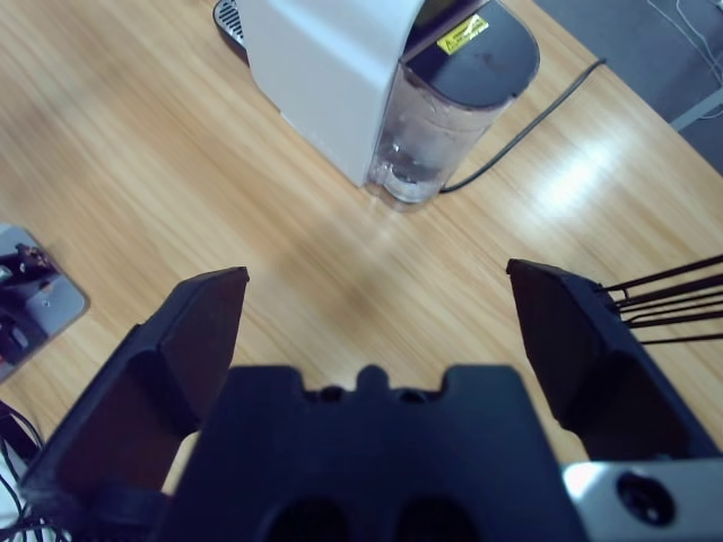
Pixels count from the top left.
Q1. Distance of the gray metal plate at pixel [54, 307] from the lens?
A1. 29.1 centimeters

